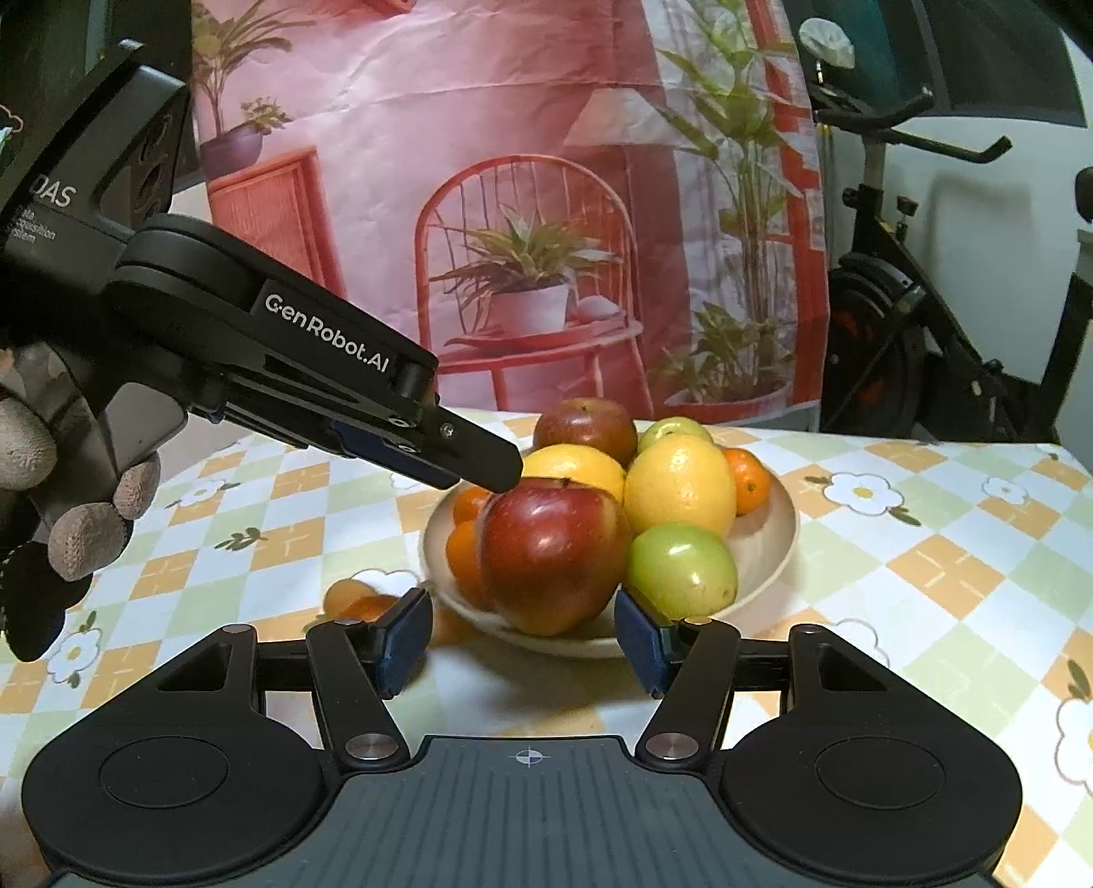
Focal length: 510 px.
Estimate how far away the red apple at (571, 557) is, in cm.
18.6
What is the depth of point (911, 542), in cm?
22.0
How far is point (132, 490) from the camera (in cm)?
11.6
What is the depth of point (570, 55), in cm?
69.3
